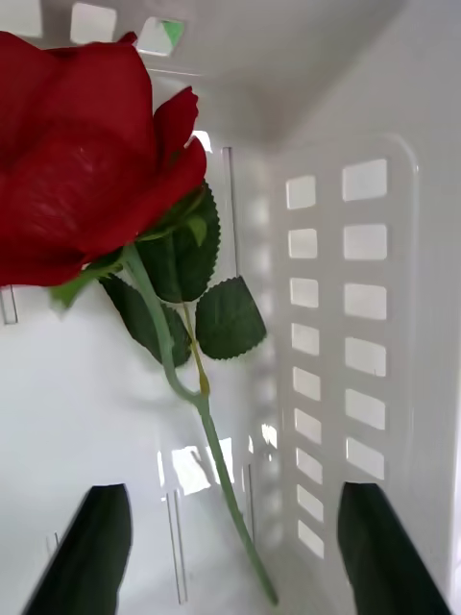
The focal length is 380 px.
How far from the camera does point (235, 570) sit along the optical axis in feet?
0.749

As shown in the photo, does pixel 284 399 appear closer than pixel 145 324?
No

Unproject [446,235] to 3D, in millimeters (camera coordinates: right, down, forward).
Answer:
(74, -24, 125)

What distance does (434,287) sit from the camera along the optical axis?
5.20 inches

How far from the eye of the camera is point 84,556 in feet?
0.274

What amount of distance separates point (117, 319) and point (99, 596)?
113mm

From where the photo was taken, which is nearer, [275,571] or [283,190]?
[283,190]

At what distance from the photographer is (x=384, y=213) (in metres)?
0.142

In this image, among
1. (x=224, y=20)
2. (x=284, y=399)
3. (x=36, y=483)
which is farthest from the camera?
(x=284, y=399)

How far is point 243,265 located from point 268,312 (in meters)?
0.031

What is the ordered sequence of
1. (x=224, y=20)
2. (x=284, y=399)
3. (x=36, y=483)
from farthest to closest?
(x=284, y=399) → (x=36, y=483) → (x=224, y=20)

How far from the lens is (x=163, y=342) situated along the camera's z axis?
17.0 centimetres

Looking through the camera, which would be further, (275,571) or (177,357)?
(275,571)

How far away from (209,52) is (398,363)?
0.469 ft

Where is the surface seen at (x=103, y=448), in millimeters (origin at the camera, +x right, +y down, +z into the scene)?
(-59, 68, 183)

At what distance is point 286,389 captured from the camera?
21.7 cm

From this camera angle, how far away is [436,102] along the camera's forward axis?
117 millimetres

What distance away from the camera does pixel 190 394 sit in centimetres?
19.4

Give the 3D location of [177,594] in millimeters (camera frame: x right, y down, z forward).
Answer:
(-28, 163, 213)

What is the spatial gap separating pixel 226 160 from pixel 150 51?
5.9 centimetres

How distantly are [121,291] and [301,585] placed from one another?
212 millimetres

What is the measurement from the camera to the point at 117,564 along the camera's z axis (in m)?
0.099

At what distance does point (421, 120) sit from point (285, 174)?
0.070 m
